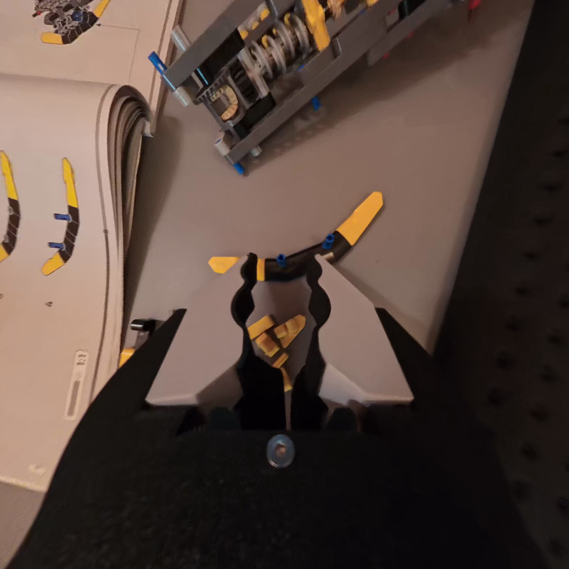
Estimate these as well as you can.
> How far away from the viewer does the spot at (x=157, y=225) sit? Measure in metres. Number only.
0.173
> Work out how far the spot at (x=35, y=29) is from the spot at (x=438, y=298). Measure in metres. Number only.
0.363
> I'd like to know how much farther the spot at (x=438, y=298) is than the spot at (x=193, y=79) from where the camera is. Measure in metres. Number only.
0.030
